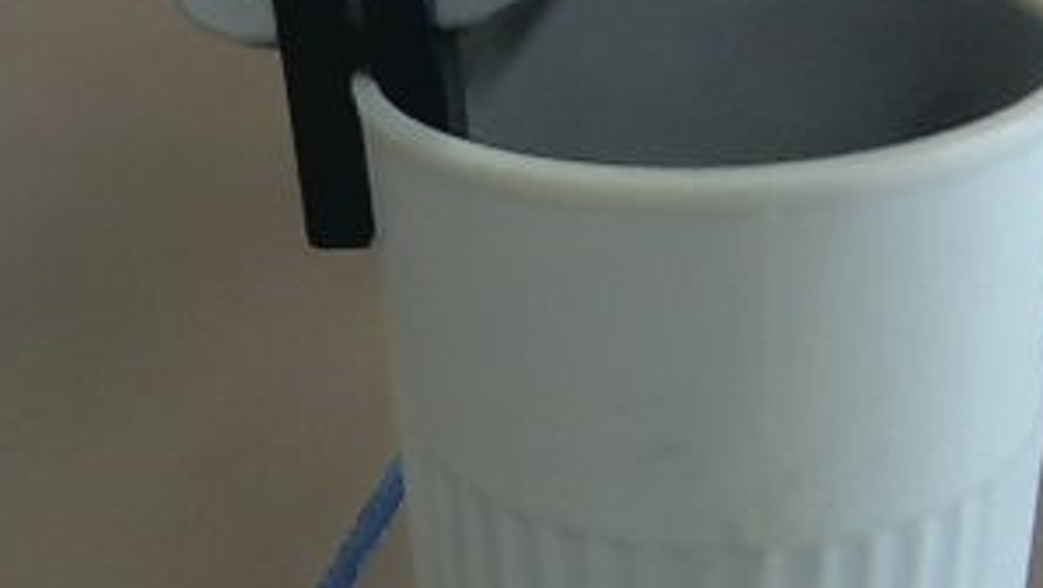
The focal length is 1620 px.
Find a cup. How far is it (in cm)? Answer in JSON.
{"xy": [726, 274], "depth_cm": 16.4}
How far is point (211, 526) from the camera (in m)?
0.497
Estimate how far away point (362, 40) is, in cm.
18.5
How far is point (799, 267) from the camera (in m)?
0.163
